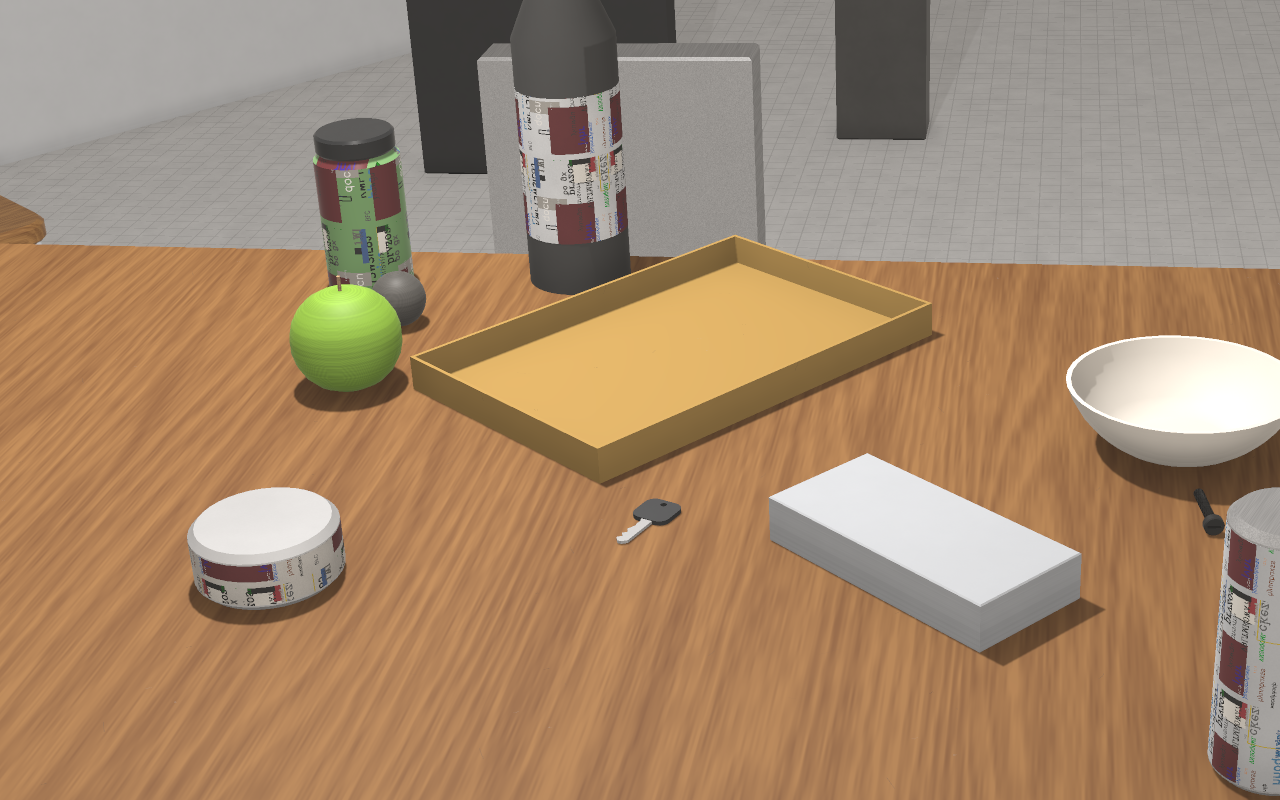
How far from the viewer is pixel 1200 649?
1.016m

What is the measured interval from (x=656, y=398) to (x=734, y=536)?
0.186 meters

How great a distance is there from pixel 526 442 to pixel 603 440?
0.160ft

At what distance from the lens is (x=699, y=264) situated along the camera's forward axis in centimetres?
149.1

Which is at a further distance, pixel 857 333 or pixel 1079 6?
pixel 1079 6

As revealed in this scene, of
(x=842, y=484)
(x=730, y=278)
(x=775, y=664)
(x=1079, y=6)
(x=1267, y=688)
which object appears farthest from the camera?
(x=1079, y=6)

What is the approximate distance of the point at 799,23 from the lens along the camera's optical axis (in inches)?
194.91

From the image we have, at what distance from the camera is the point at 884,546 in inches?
42.12

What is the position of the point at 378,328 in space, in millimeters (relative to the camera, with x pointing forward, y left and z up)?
(1321, 172, 47)

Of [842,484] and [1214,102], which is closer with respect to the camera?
[842,484]

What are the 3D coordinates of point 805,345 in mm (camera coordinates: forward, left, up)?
(1372, -113, 37)

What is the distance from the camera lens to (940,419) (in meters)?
1.266

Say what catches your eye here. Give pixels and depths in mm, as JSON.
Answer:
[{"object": "bowl", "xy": [1178, 398], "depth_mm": 1252}, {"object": "bolt", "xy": [1210, 518], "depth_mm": 1113}]

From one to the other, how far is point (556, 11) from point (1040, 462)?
1.549 feet

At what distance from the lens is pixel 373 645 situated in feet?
3.489

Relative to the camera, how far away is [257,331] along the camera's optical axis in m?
1.455

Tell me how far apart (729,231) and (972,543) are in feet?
4.805

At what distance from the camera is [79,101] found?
4365mm
